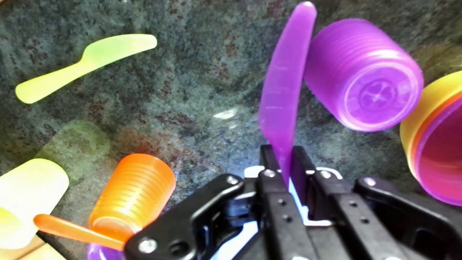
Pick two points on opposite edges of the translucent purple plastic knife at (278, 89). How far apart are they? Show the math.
Actual size ≈ 2.1 cm
Endpoints: (263, 87), (299, 93)
Size in the image = √((299 - 263)² + (93 - 87)²) = 36 px
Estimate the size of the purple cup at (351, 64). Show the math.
Actual size ≈ 9.4 cm
Endpoints: (320, 31), (403, 118)
Size in the image = √((403 - 320)² + (118 - 31)²) = 120 px
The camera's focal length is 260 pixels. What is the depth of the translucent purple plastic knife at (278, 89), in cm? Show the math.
Depth = focal length × actual size / size in the image = 260 × 2.1 / 36 = 15.2 cm
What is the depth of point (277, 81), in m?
0.151
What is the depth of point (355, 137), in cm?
28.5
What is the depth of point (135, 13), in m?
0.242
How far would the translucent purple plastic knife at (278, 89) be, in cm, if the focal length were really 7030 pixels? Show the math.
Depth = focal length × actual size / size in the image = 7030 × 2.1 / 36 = 410.1 cm
